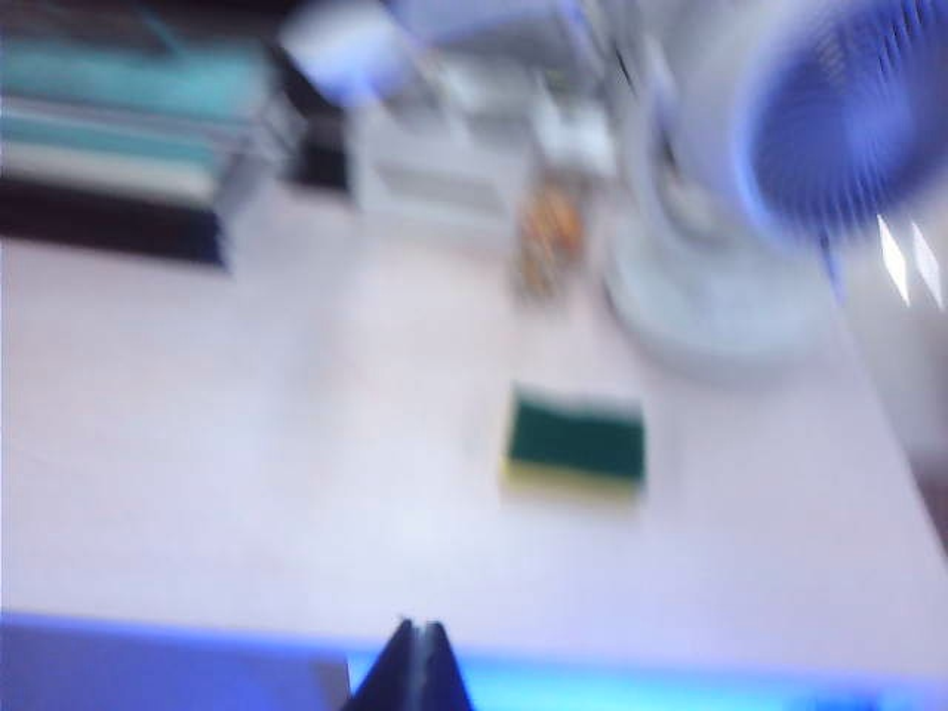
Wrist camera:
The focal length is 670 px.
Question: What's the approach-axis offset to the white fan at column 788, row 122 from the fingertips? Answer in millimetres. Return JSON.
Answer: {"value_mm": 387}

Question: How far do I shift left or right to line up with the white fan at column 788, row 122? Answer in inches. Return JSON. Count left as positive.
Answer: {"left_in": -7.8}

